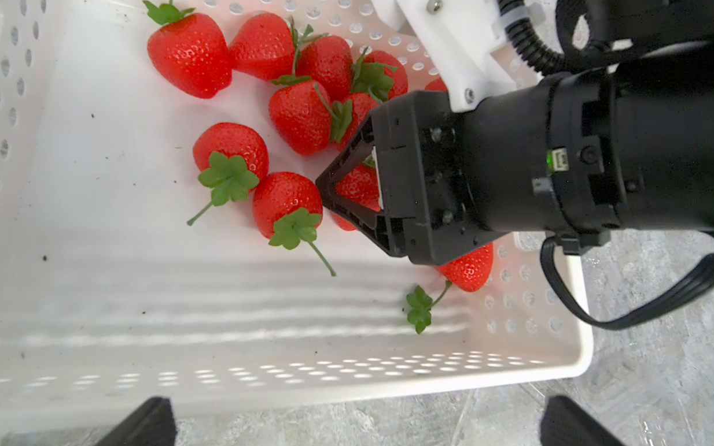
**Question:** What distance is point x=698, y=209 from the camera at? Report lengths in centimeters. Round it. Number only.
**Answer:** 11

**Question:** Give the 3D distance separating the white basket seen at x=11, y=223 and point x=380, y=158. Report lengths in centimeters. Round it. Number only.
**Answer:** 17

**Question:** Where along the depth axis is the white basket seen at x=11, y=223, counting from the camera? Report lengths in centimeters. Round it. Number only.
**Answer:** 18

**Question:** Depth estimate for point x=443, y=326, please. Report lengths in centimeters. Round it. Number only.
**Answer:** 27

